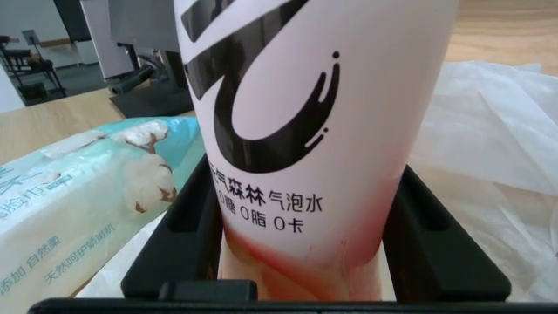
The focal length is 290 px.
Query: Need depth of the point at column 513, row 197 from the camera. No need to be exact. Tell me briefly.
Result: Close to 6 inches.
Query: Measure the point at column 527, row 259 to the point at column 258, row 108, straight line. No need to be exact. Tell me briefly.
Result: Around 6 inches, point to point.
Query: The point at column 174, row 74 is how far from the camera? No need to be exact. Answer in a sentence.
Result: The point at column 174, row 74 sits about 21 inches away.
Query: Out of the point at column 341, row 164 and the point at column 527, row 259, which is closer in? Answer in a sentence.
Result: I'd say the point at column 341, row 164.
